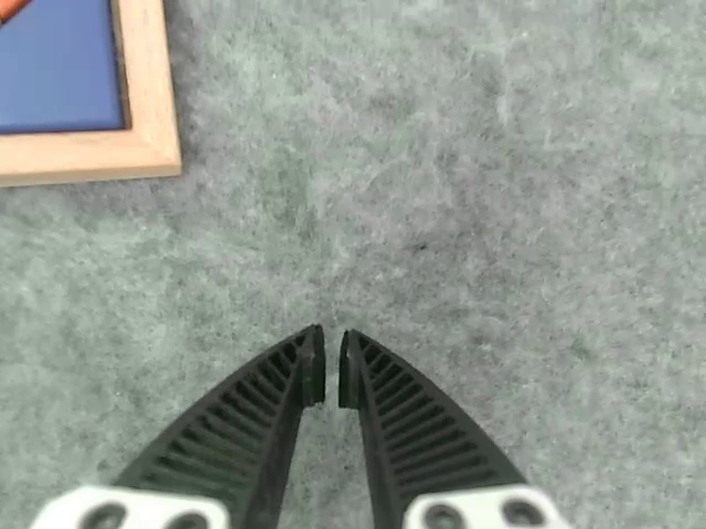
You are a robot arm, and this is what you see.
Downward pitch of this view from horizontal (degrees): 74
